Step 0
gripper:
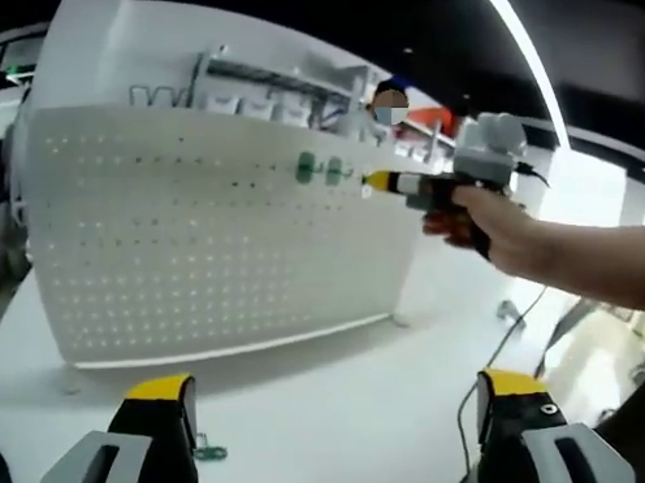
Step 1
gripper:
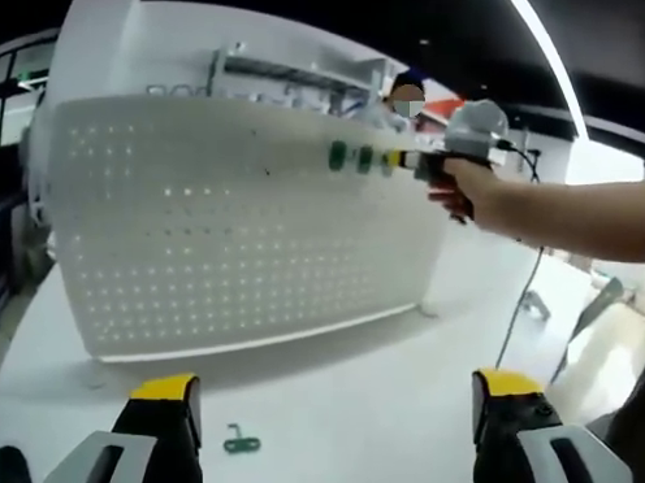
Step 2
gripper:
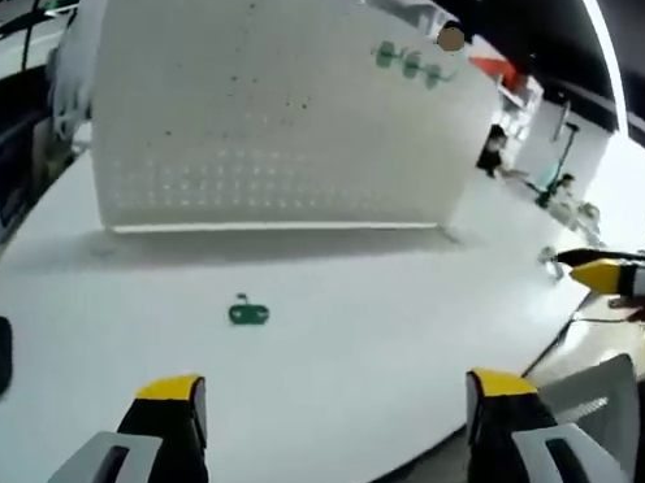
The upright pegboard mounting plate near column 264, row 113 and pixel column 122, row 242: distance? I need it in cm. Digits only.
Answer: 27.5
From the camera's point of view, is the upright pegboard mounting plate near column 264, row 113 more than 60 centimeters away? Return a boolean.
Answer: False
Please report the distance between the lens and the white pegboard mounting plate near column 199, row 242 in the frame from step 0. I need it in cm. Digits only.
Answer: 34.3
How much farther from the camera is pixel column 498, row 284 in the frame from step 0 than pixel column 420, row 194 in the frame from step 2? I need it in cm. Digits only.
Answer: 47.4
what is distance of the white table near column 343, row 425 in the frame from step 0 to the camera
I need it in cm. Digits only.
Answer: 32.6
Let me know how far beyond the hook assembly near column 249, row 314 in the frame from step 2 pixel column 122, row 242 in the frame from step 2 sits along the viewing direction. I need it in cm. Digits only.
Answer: 5.0
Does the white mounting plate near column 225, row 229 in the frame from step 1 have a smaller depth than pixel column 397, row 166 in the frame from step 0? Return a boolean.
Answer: True
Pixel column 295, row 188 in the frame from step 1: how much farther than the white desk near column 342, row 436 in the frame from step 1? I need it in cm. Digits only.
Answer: 9.1
